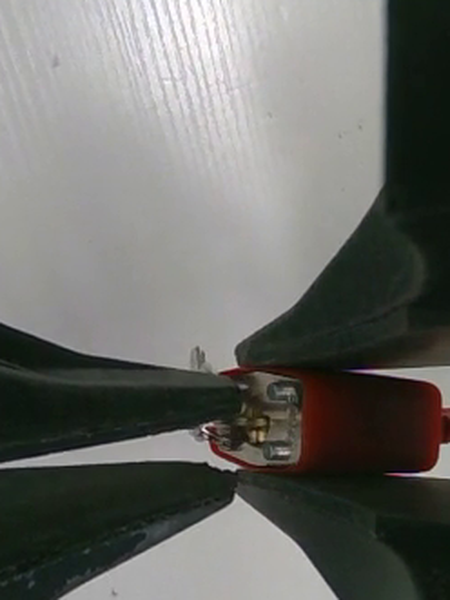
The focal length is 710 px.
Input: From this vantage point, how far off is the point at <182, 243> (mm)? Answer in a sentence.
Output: It's roughly 274 millimetres from the lens.
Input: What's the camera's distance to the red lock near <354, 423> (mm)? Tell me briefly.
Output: Roughly 120 millimetres.
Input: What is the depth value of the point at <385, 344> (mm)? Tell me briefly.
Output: 87 millimetres from the camera.
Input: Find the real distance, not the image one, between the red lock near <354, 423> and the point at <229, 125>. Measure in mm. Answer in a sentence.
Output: It comes to 166 millimetres.
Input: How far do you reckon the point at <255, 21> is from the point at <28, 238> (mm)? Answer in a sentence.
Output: My estimate is 113 millimetres.
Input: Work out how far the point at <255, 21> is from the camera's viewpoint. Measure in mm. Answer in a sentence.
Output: The point at <255, 21> sits about 254 millimetres away.
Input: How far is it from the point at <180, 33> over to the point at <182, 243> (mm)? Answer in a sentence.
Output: It comes to 72 millimetres.
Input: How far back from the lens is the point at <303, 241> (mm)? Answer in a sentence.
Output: That's 273 millimetres.
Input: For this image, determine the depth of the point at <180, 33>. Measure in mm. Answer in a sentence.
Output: I'd say 255 millimetres.
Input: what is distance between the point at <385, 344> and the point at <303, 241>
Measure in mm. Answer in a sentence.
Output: I'd say 187 millimetres.
